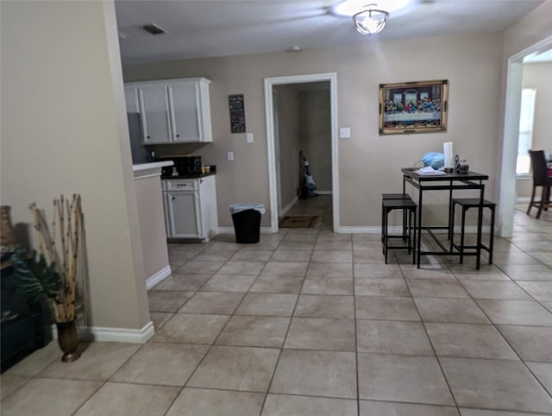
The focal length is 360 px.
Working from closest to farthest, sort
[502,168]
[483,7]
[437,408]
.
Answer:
[437,408]
[483,7]
[502,168]

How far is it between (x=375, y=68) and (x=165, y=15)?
2411 millimetres

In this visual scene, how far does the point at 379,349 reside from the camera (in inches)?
80.6

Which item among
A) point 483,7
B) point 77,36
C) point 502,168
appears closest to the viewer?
point 77,36

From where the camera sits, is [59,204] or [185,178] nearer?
[59,204]

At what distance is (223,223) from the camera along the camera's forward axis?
5008mm

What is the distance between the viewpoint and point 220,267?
11.8ft

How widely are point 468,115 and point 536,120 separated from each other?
8.98 feet

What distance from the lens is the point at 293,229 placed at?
506 centimetres

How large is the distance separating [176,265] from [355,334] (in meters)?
2.11

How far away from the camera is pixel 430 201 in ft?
14.7

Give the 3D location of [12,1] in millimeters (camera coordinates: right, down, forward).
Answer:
(-1430, -1121, 1979)

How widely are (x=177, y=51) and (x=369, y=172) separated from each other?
2725 mm

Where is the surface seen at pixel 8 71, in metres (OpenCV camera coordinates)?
(-1.51, -0.77, 2.05)

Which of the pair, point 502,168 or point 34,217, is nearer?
point 34,217

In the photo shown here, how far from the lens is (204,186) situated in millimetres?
4562

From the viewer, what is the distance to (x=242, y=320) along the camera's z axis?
2.46 meters

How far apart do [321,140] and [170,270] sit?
5504 millimetres

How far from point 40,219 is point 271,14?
8.06 feet

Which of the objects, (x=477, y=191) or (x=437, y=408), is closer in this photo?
(x=437, y=408)

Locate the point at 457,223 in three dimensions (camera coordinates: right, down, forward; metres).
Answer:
(2.23, 0.19, 4.48)

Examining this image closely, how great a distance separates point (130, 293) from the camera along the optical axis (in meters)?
2.21

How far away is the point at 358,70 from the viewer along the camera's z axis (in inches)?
170
